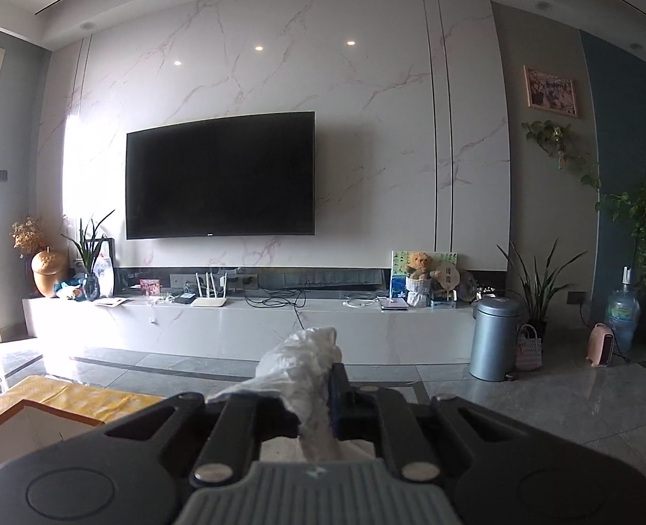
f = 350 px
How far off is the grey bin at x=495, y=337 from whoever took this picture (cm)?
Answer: Roughly 153.5 cm
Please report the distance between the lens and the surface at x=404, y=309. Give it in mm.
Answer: Roughly 1782 mm
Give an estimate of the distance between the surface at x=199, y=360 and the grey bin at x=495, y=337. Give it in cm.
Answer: Roughly 155.1 cm
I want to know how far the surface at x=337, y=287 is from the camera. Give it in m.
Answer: Roughly 2.021 m
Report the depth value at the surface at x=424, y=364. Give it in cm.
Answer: Roughly 176.1 cm
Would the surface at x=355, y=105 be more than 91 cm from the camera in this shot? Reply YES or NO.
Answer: YES
